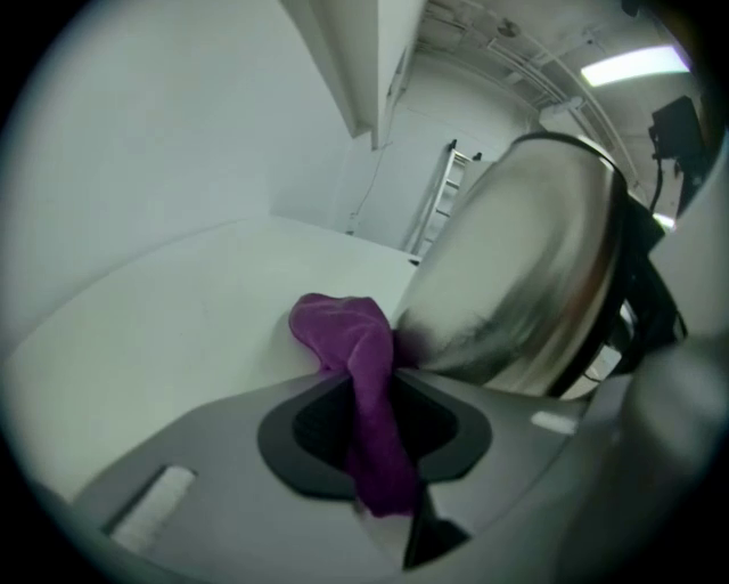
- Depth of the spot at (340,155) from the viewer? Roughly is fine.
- Approx. 0.92 m
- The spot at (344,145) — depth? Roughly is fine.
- Approx. 0.92 m
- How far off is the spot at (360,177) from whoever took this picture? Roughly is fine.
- Approx. 1.44 m
